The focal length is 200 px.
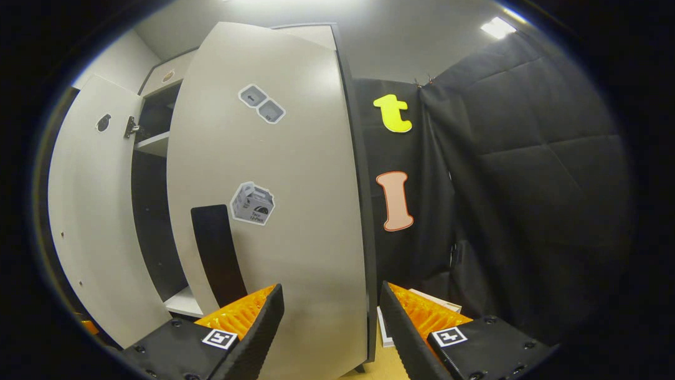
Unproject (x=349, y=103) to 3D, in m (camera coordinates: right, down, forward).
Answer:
(0.020, -0.158, 0.293)

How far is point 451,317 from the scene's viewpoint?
0.252 ft

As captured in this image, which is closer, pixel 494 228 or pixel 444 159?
pixel 494 228

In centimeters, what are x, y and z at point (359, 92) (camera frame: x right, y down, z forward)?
(11.7, -57.6, 91.6)

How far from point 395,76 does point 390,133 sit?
47.2 cm

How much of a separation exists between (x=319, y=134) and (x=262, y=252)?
0.205 m

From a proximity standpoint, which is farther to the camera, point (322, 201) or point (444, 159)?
point (444, 159)

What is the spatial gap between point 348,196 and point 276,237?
0.121 m

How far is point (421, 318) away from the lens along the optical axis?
0.280 feet

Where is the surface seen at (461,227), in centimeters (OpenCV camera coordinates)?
(62.8, 20.2, 84.5)

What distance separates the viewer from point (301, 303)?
0.844 feet

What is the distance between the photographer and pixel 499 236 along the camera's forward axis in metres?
0.603

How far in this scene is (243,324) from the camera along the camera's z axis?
76mm

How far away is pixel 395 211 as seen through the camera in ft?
2.932

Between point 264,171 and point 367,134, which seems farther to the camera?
point 367,134

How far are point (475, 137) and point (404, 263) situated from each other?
0.749 metres

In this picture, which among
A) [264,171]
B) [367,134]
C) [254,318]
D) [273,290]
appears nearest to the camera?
[254,318]

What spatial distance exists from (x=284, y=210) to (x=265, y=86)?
8.58 inches

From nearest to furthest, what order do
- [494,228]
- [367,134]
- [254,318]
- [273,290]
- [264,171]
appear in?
[254,318] < [273,290] < [264,171] < [494,228] < [367,134]

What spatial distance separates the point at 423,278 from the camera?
0.899 metres

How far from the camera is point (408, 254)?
35.29 inches

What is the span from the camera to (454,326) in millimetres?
68

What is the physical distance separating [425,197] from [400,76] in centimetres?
83.3
